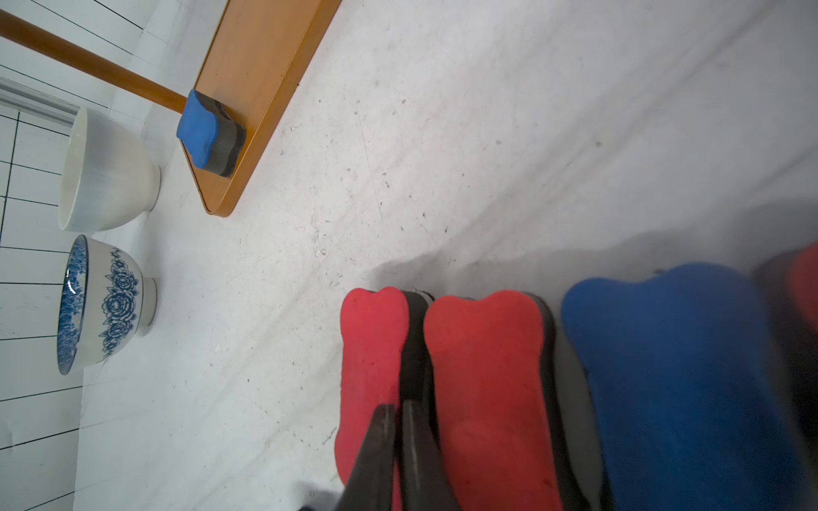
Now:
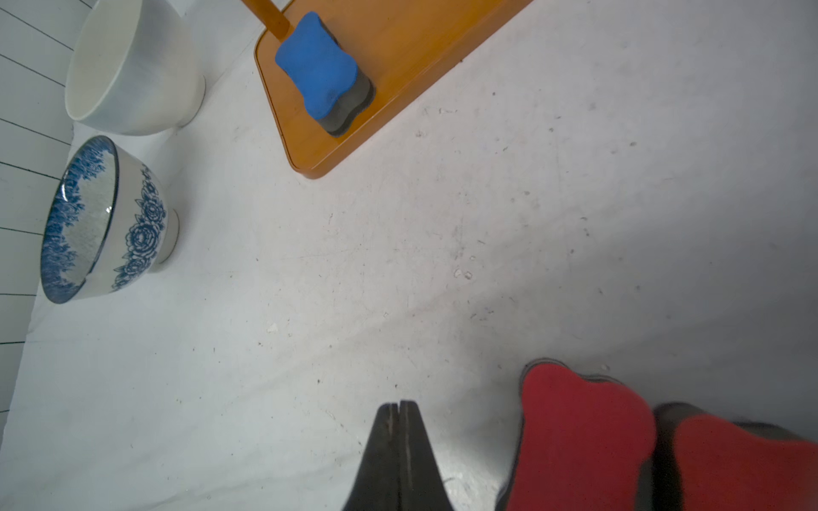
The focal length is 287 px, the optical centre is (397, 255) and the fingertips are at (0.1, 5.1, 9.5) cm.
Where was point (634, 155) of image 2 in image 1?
[406, 109]
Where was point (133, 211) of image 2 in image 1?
[105, 285]
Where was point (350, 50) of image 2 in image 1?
[229, 107]
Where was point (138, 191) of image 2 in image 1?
[107, 268]
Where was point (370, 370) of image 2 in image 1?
[276, 357]
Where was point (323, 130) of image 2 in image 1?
[217, 175]
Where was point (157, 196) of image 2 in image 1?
[127, 269]
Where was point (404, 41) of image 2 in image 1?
[258, 85]
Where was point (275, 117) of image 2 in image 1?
[195, 178]
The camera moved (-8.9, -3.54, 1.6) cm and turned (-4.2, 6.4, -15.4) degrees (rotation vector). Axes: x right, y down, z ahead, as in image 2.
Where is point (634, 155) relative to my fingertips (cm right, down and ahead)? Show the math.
In image 1: (406, 109)
Lens distortion: small
Without the rotation = (406, 109) rotated by (4.2, -6.4, 15.4) degrees = (417, 86)
Disparity in x = 417 − 634 = -217 px
Pixels from centre = 417 − 397 = 20 px
Depth = (focal length × move right − pixels from centre × move ahead) / disparity = (287 × (-8.9) − 20 × 1.6) / (-217) = (-2554.3 − 32) / (-217) = -2586.3 / (-217) = 11.9 cm
Right of the camera ≈ 9.9 cm
Down from the camera ≈ -3.9 cm
From the fingertips = (right, down, depth) − fingertips = (9.9, -3.9, 11.9) − (0.1, 5.1, 9.5) = (9.8, -9.0, 2.4) cm
Between the fingers? no
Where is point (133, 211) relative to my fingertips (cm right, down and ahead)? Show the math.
In image 1: (105, 285)
Lens distortion: small
Without the rotation = (105, 285) rotated by (4.2, -6.4, 15.4) degrees = (35, 172)
Disparity in x = 35 − 133 = -98 px
Pixels from centre = 35 − 397 = -362 px
Depth = (focal length × move right − pixels from centre × move ahead) / disparity = (287 × (-8.9) − (-362) × 1.6) / (-98) = (-2554.3 − (-579.2)) / (-98) = -1975.1 / (-98) = 20.2 cm
Right of the camera ≈ -18.7 cm
Down from the camera ≈ -2.9 cm
From the fingertips = (right, down, depth) − fingertips = (-18.7, -2.9, 20.2) − (0.1, 5.1, 9.5) = (-18.8, -8.0, 10.7) cm
Between the fingers? no
